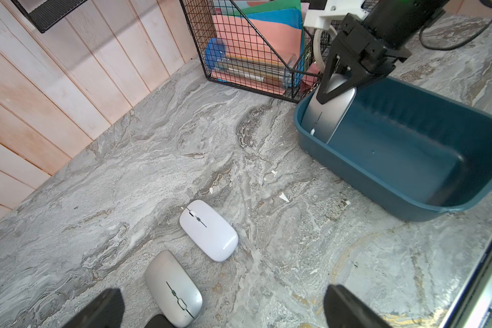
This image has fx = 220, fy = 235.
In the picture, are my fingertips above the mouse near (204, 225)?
no
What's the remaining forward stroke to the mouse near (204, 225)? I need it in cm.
20.9 cm
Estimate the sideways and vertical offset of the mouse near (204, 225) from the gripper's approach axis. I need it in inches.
left 1.2 in, down 5.5 in
